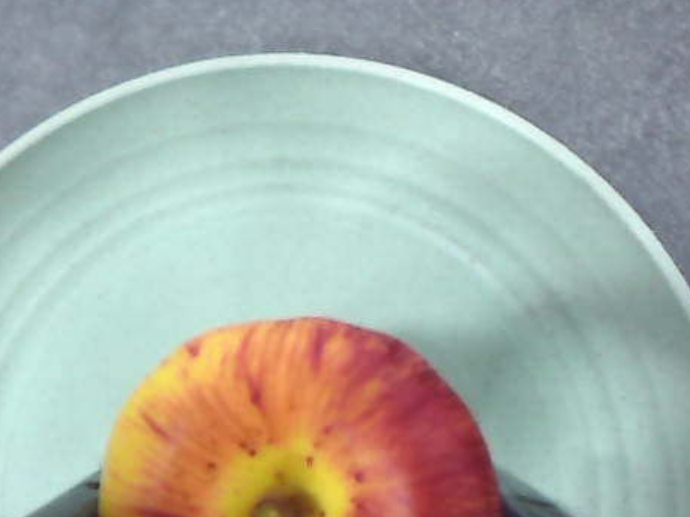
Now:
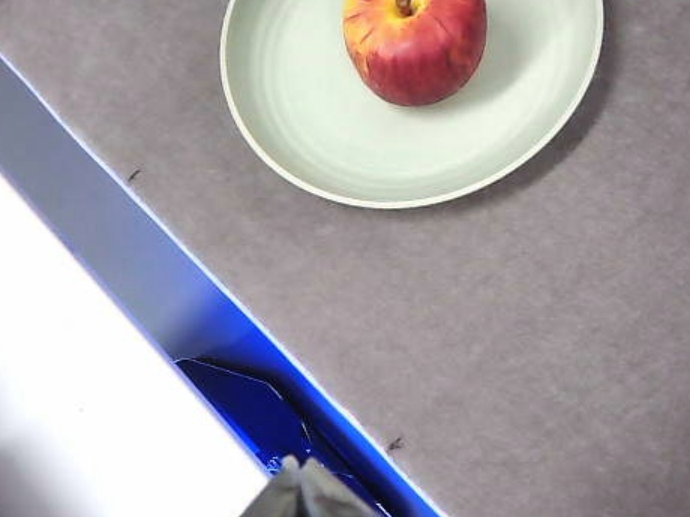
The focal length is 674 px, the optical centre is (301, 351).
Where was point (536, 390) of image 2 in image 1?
out of view
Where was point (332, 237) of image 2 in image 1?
out of view
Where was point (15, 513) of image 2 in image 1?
out of view
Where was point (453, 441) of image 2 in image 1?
out of view
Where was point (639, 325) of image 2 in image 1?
out of view
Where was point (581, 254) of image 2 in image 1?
out of view
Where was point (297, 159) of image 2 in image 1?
out of view
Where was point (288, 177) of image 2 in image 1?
out of view
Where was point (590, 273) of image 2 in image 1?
out of view
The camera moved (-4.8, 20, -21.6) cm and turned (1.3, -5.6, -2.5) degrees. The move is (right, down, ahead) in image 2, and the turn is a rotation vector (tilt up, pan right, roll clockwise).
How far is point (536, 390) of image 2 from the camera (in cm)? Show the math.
Match in image 1: out of view, so can't triangulate
Depth: about 33.5 cm
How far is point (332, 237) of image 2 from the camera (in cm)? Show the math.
Match in image 1: out of view, so can't triangulate
Depth: about 37.0 cm
